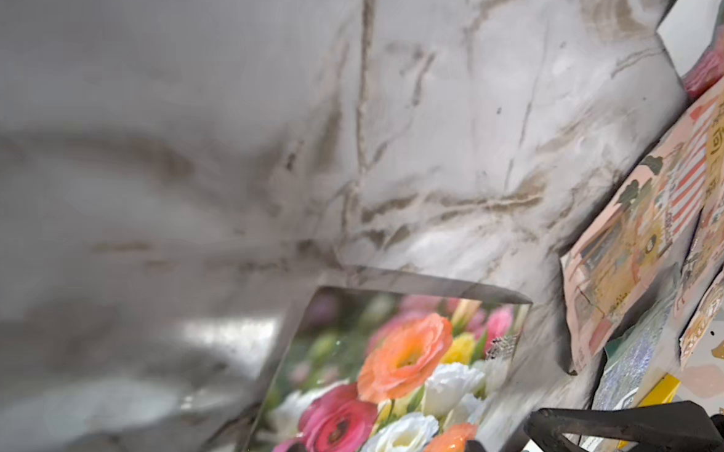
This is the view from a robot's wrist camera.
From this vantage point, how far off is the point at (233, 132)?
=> 7.0 cm.
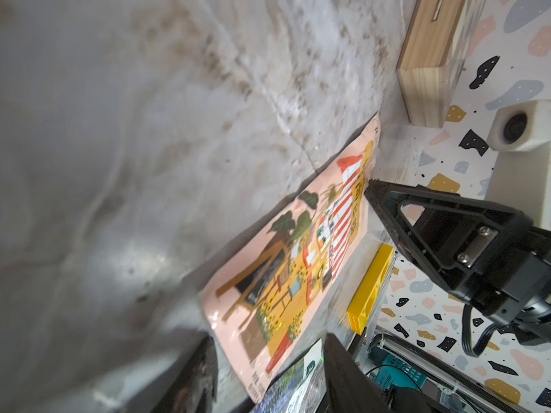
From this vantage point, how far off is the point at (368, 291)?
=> 29.6 cm.
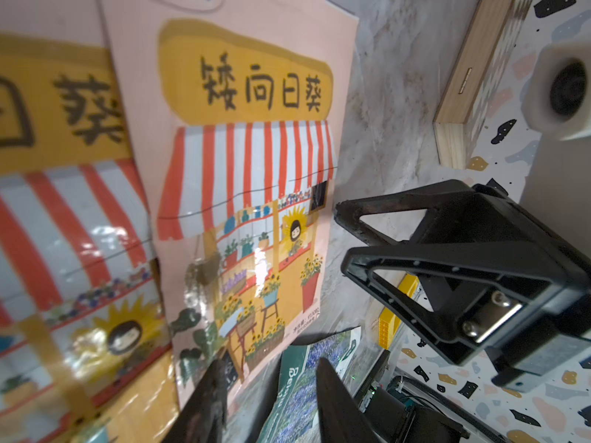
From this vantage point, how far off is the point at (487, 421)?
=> 63.4 cm.
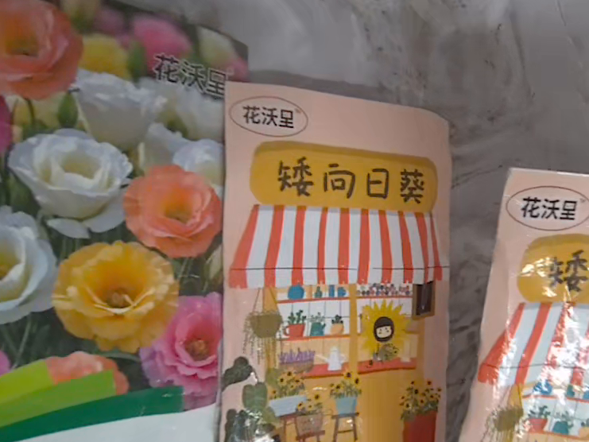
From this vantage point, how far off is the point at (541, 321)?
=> 17.0 cm.
